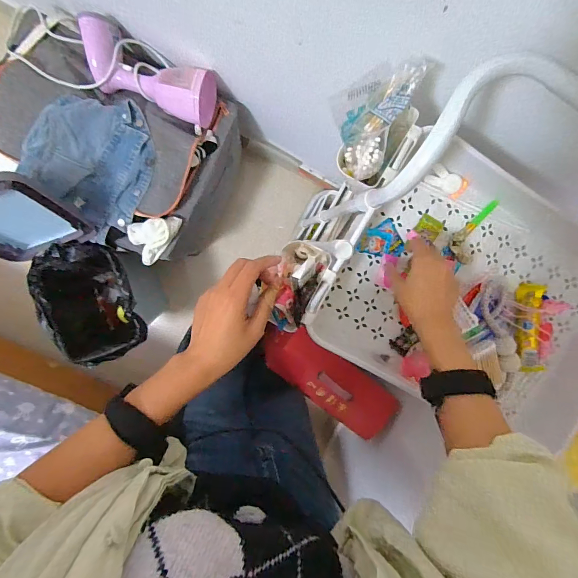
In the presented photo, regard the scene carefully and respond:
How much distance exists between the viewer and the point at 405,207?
0.486 meters

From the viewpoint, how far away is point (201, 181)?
818 mm

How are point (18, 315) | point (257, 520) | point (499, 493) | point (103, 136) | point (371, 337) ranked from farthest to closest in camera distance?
point (18, 315), point (103, 136), point (371, 337), point (257, 520), point (499, 493)

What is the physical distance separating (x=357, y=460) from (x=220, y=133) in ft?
3.006

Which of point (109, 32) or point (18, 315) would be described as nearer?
point (109, 32)

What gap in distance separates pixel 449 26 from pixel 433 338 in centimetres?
69.4

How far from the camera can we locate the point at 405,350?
1.650ft

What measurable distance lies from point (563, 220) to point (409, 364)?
295mm

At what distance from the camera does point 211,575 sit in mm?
200

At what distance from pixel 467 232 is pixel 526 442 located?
278 mm

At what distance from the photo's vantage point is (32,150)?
68.4cm

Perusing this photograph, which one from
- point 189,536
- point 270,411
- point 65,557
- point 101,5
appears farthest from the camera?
point 101,5

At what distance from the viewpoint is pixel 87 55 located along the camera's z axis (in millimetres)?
699

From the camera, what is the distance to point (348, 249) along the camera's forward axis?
40.9cm

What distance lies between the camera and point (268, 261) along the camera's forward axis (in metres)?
0.334

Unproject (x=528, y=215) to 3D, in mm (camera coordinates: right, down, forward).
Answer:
(332, -103, 488)

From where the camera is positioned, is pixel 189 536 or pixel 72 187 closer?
pixel 189 536

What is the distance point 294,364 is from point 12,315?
109.5 centimetres

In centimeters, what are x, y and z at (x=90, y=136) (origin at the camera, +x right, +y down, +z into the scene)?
(-42.2, -32.4, 71.7)

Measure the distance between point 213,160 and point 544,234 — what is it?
65.8cm

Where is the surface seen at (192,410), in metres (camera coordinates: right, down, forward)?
(-0.152, 0.191, 0.550)

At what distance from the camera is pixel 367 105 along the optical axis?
38.7 centimetres

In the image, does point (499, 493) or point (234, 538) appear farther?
point (499, 493)
